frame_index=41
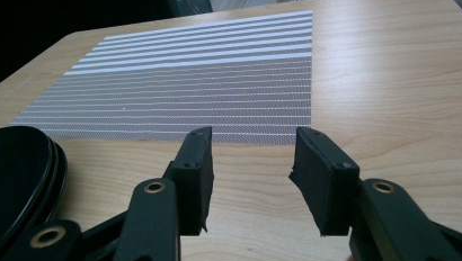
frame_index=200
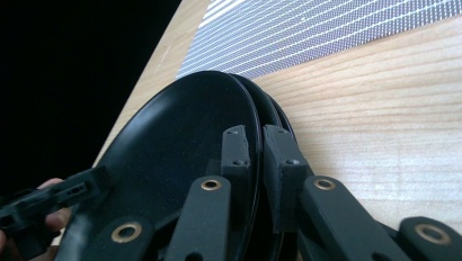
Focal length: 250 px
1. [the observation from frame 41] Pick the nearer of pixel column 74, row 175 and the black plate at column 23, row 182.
the black plate at column 23, row 182
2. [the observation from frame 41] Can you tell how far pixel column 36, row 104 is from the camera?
~404 millimetres
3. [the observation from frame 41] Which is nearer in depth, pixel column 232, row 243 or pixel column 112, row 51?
pixel column 232, row 243
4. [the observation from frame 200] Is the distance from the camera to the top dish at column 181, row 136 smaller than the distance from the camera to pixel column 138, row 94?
yep
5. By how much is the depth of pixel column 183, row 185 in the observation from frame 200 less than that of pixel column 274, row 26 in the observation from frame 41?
211 millimetres
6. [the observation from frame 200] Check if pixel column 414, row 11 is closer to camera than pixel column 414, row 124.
nope
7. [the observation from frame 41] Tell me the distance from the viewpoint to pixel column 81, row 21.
~1386 millimetres
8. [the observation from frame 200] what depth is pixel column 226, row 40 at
~307 millimetres
